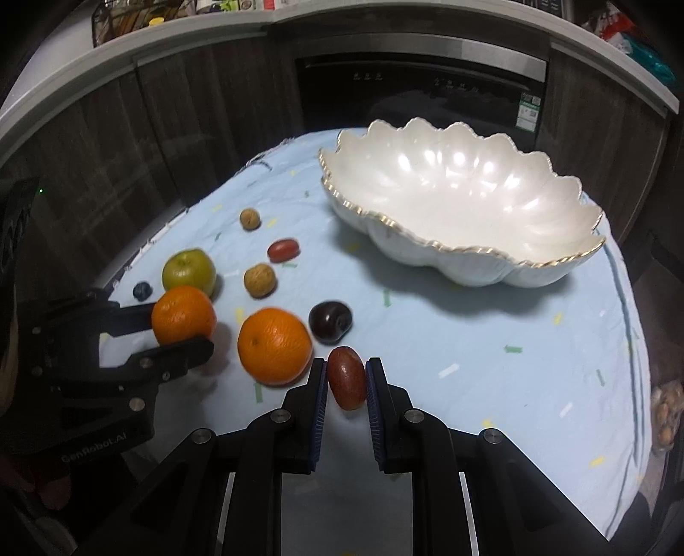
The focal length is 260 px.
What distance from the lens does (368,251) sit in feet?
0.745

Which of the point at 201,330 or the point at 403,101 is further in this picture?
the point at 403,101

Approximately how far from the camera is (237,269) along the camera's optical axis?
0.739 ft

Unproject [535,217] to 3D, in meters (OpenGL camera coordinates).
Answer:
(0.212, 0.088, -0.231)

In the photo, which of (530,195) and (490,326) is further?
(530,195)

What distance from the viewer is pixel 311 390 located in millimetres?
93

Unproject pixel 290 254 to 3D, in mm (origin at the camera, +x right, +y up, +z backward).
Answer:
(-48, 36, -226)

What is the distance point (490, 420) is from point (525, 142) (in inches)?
21.87

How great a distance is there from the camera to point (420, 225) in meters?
0.238

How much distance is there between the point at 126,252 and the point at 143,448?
1.357ft

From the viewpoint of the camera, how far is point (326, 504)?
109 mm

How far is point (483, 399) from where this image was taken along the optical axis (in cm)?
13.9

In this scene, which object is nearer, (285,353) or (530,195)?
(285,353)

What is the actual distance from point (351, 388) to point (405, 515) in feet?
0.269

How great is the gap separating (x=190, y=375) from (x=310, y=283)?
117mm

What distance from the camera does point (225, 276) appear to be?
0.723 ft

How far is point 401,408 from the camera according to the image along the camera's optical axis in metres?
0.083

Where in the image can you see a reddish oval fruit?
(346, 379)
